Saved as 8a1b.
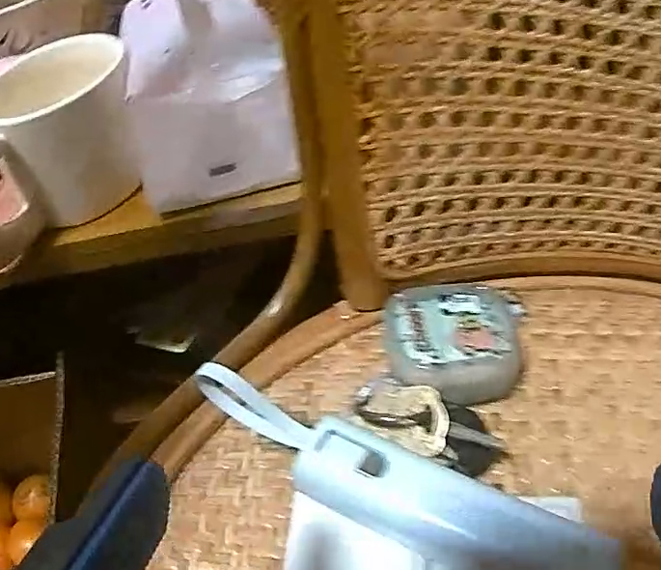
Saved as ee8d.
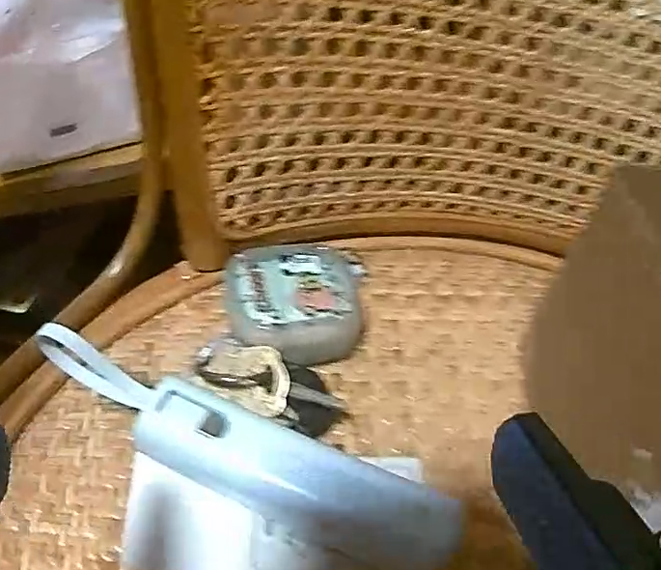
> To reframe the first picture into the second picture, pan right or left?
Right
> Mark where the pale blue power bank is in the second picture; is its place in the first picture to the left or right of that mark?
Right
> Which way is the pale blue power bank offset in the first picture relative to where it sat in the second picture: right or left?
Right
